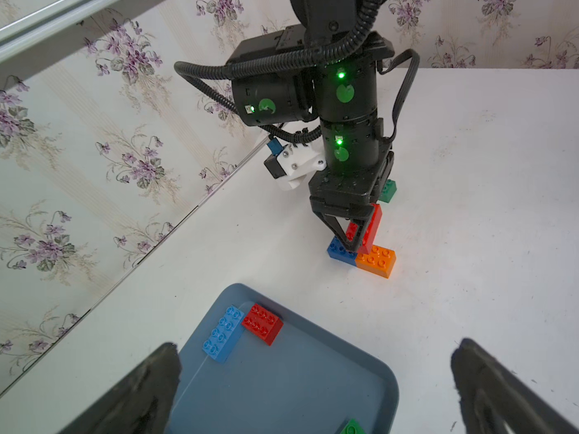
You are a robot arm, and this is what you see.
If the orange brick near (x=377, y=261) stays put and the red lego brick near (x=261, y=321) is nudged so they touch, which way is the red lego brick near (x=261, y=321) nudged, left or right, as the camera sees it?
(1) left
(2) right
(2)

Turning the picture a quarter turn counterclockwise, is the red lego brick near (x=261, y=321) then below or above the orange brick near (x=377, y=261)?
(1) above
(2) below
(2)

